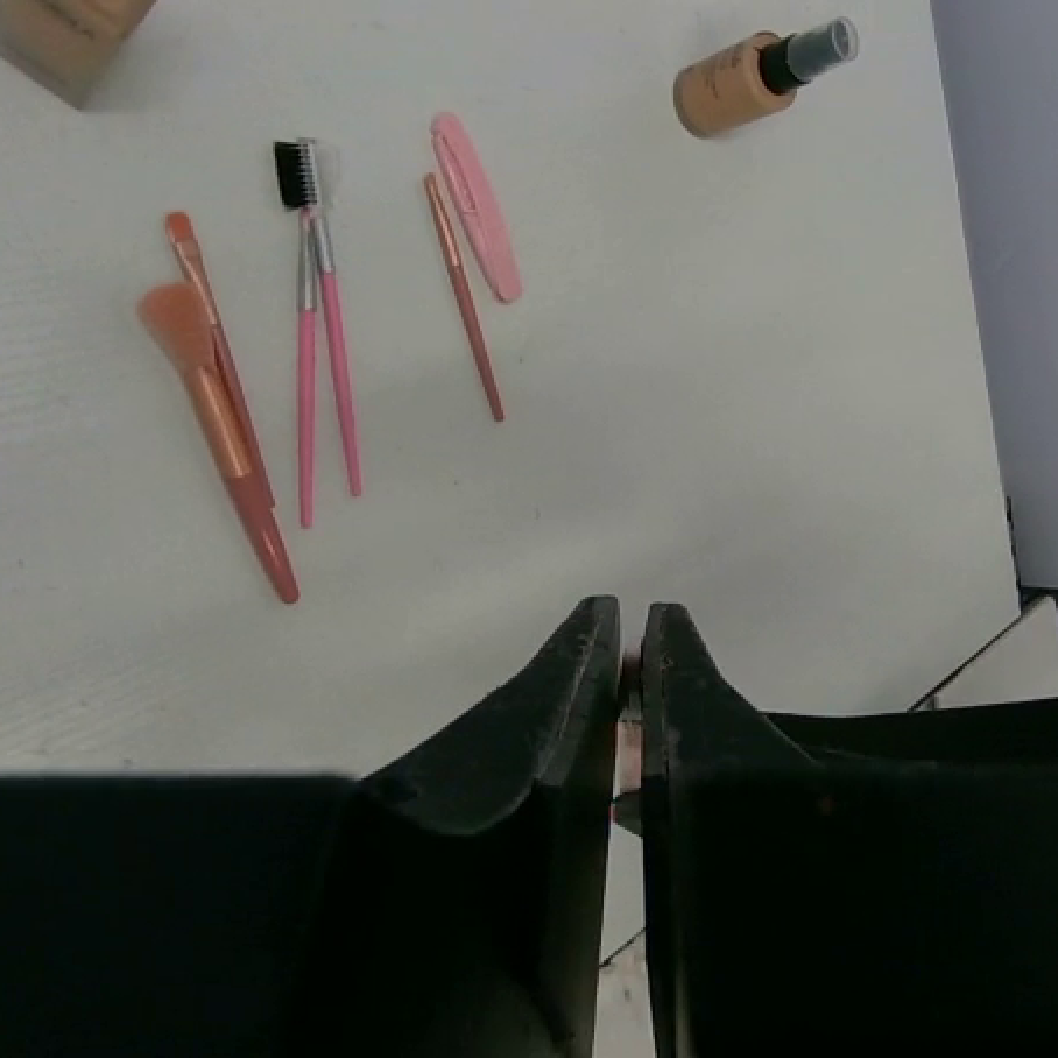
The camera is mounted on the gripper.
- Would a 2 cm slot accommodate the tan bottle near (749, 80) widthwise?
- No
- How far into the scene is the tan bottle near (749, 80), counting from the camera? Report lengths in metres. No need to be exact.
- 0.42 m
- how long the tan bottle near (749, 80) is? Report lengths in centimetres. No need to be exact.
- 9 cm
